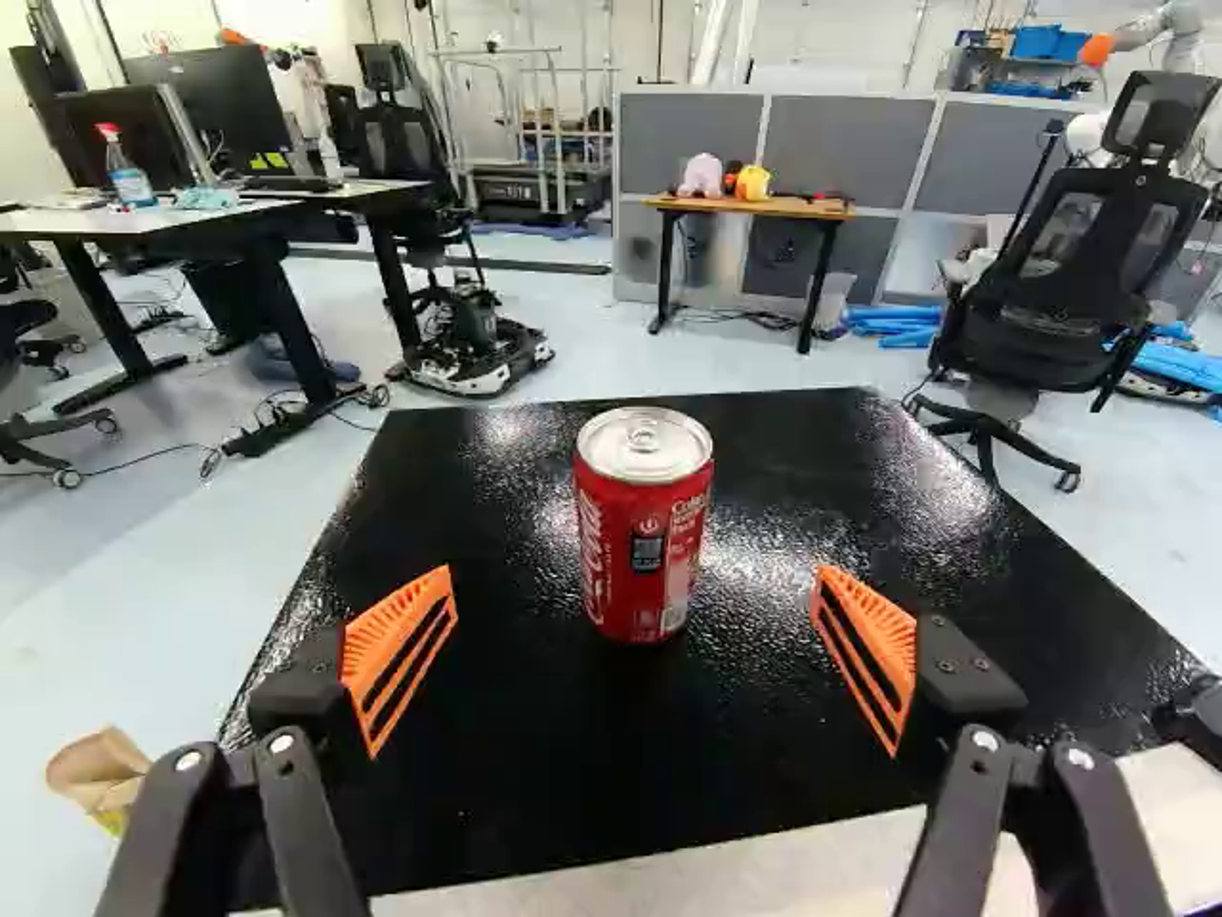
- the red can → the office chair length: 6 feet
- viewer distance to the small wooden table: 7 feet
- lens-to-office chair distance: 4 feet
